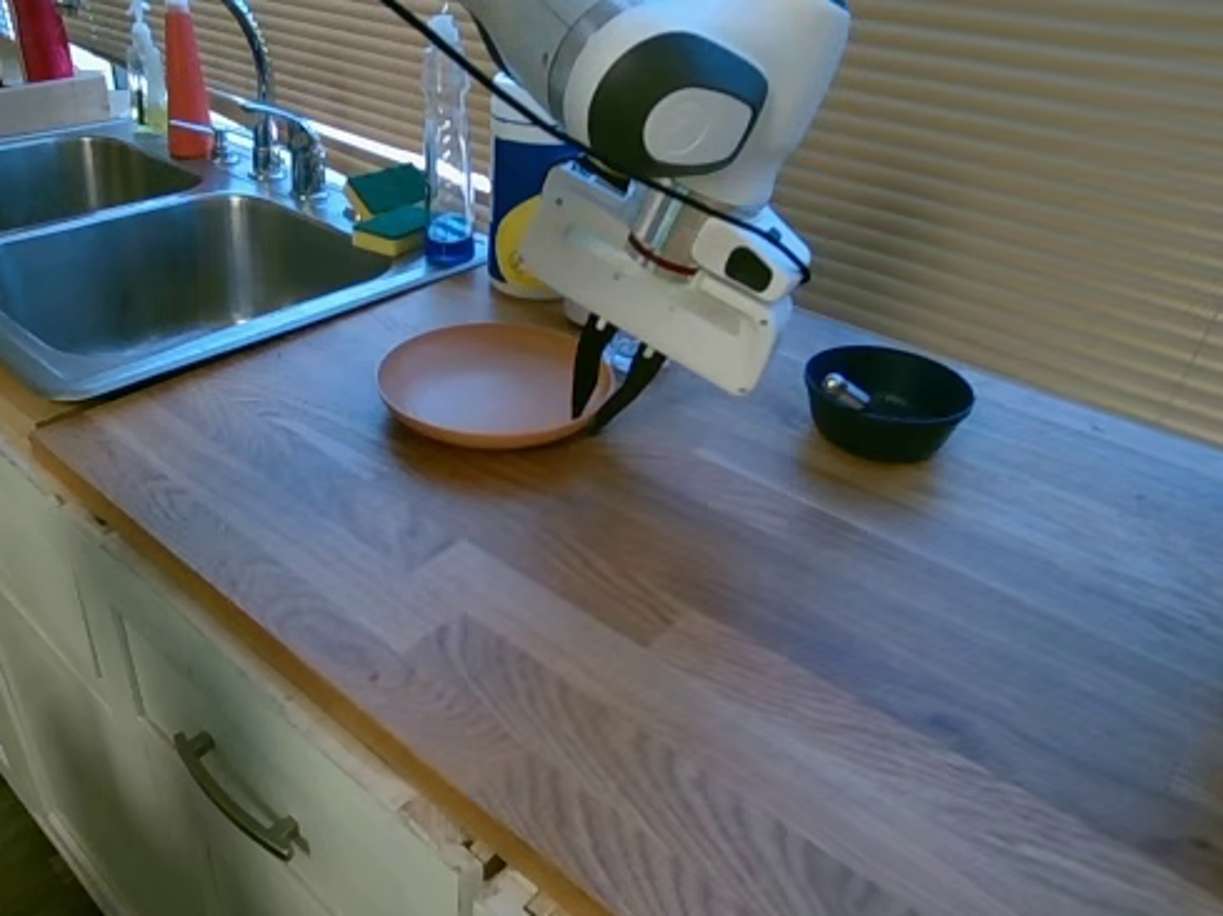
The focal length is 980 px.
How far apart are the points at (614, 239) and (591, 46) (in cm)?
16.9
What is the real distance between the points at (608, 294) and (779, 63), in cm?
19.4
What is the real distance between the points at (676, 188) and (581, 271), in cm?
10.6
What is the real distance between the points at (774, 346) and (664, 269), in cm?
8.7
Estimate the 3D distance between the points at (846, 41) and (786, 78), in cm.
4.3
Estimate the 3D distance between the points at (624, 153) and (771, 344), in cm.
17.9
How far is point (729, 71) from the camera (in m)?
0.519
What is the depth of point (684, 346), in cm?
67.8
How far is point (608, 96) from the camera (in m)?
0.517
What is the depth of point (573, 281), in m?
0.703
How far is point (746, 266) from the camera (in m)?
0.617
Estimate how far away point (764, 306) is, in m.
0.629
